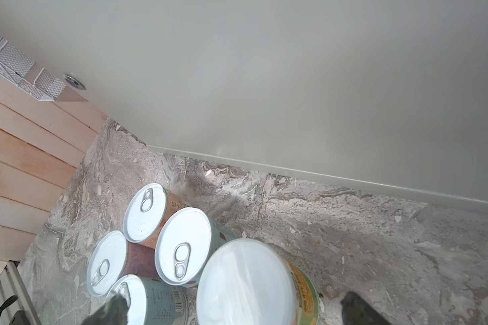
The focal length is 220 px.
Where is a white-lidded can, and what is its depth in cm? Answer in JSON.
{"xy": [192, 235], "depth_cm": 23.3}
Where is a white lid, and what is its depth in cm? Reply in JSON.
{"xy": [246, 314], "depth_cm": 14.7}
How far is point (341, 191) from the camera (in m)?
0.235
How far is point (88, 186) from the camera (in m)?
0.539
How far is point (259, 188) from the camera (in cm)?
28.8
